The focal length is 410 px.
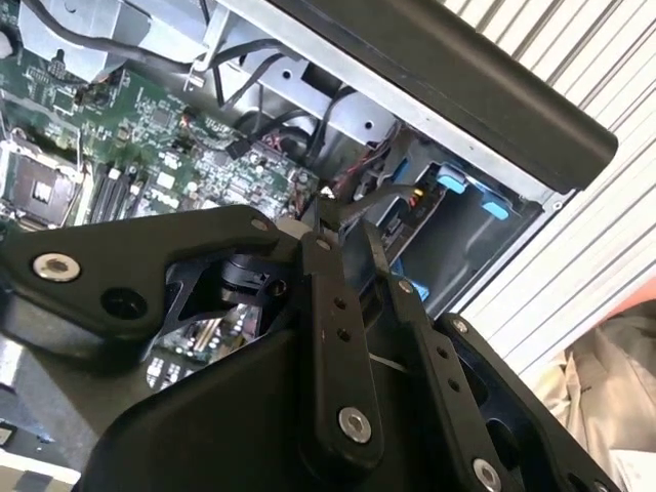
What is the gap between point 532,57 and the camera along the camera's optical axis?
33.5 centimetres

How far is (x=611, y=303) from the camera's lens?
47.0cm

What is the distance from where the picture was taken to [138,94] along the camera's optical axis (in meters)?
0.33

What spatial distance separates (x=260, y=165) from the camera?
35.7 centimetres

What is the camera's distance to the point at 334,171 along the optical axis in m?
0.38

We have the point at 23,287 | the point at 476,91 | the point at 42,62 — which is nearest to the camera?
the point at 23,287

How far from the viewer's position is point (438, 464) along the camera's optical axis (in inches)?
2.69

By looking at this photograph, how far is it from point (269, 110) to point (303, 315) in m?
0.29

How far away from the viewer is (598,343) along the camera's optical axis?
0.69 meters

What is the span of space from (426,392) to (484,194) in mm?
179

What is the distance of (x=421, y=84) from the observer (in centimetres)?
18.7

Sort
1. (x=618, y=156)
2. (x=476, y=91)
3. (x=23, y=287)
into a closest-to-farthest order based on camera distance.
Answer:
(x=23, y=287) < (x=476, y=91) < (x=618, y=156)

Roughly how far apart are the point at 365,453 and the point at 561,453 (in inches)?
1.91

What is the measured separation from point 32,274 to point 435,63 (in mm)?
175

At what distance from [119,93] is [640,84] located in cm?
44.0

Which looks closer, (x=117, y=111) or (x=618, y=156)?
(x=117, y=111)

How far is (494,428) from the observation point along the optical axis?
96 millimetres

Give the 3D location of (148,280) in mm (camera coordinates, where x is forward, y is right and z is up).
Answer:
(74, -33, -6)

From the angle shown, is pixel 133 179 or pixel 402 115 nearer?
pixel 402 115

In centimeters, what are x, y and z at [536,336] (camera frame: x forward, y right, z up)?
(49.6, 25.9, -11.3)

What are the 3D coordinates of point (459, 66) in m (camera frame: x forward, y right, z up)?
(0.182, 0.060, 0.081)

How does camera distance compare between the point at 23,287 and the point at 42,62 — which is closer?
the point at 23,287

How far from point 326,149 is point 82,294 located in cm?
32.0
